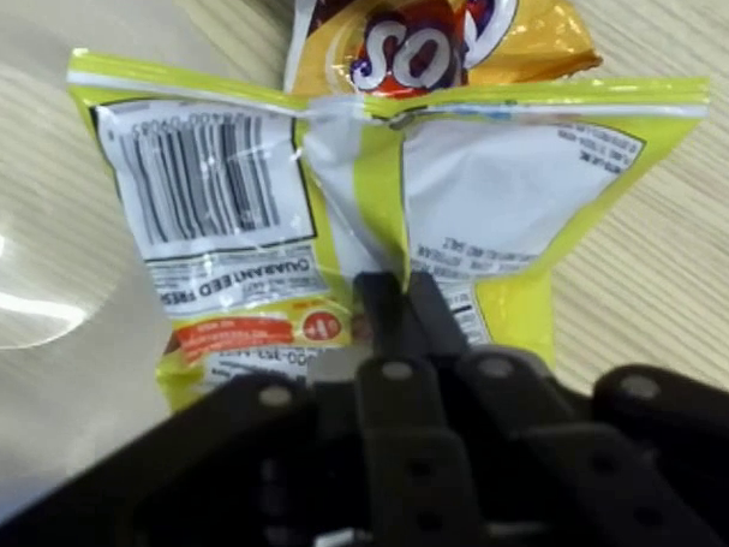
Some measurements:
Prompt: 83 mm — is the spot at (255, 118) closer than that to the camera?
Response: no

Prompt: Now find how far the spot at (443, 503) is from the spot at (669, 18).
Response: 290 mm

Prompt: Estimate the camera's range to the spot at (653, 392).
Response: 127 mm

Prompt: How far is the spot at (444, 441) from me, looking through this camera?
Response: 107 mm

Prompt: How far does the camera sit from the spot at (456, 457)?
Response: 104 mm

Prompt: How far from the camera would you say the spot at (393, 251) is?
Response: 169 mm

